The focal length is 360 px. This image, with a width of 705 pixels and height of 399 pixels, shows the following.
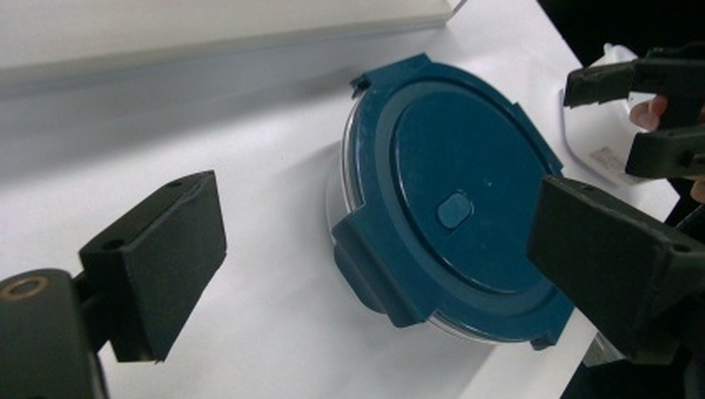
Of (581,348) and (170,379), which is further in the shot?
(581,348)

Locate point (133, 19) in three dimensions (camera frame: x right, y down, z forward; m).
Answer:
(-0.112, -0.093, 0.183)

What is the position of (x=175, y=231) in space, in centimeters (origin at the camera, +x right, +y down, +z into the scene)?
(-3.9, 0.7, 7.8)

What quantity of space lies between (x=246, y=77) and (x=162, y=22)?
5.1cm

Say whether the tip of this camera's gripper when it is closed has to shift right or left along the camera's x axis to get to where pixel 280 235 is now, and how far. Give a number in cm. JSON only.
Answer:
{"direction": "left", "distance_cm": 4.4}

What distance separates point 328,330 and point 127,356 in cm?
12.7

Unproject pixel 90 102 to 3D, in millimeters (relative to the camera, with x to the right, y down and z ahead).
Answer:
(-127, -47, 173)

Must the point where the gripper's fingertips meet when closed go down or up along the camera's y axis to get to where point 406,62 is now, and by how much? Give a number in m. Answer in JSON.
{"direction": "up", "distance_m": 0.068}

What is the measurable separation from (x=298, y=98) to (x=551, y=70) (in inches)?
13.68

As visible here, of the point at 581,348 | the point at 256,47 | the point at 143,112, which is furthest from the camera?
the point at 581,348

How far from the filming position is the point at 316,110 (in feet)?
0.78

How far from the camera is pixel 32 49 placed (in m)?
0.16

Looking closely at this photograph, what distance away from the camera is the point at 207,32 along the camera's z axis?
201 millimetres

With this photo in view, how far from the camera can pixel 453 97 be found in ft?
0.63

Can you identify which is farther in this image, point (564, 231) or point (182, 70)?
point (182, 70)

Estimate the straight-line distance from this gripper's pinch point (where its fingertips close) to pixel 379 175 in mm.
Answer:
44

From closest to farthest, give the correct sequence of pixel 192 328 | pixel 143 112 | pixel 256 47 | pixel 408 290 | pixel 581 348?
pixel 408 290 → pixel 192 328 → pixel 143 112 → pixel 256 47 → pixel 581 348

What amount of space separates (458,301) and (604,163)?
0.32 meters

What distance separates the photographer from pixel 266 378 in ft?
0.54

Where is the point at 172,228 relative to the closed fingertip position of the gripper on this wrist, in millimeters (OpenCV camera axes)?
(-43, 11, -31)

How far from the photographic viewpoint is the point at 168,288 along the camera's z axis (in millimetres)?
76

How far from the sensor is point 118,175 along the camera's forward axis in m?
0.17

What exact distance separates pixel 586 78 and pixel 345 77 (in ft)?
0.53

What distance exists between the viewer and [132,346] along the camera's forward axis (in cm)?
6.9

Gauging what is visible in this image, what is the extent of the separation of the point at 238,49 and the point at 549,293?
219mm

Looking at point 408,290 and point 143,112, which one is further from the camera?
point 143,112

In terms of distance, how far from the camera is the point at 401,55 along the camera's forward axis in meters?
0.30
